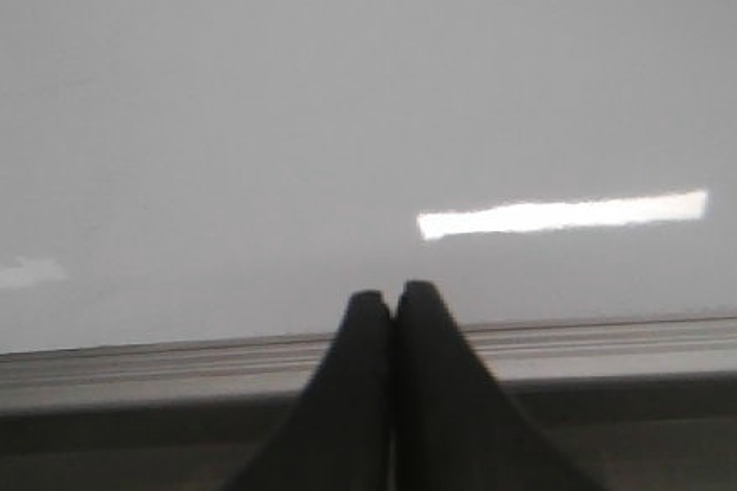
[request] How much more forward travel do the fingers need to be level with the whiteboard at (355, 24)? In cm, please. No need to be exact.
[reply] It's 17 cm.
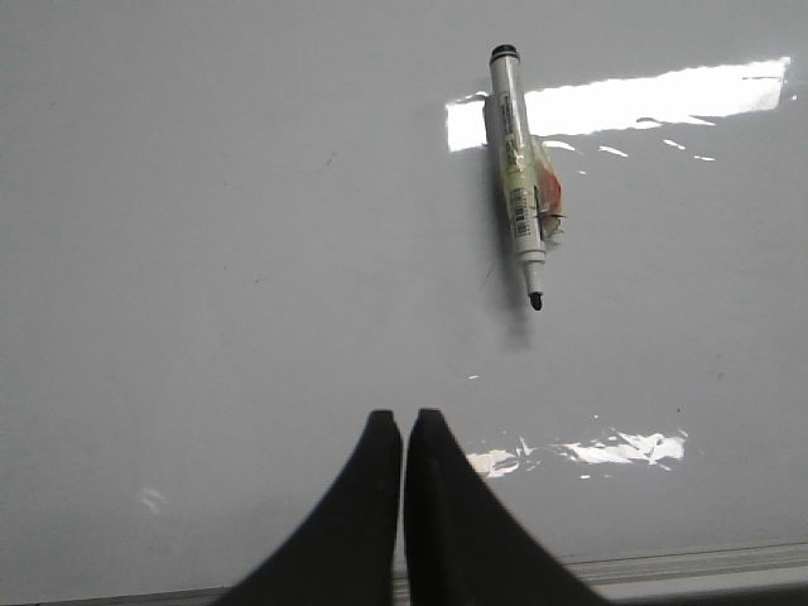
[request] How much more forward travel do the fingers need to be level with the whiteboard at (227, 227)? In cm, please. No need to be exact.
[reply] It's 21 cm.
